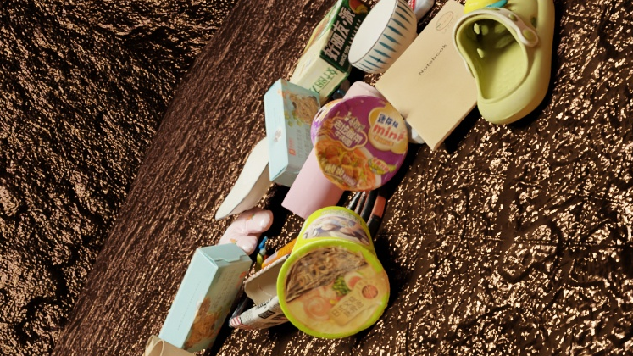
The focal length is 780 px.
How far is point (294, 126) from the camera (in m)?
1.153
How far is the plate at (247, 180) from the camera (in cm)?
125.8
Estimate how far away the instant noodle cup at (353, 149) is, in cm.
93.1
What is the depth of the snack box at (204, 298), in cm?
115.7
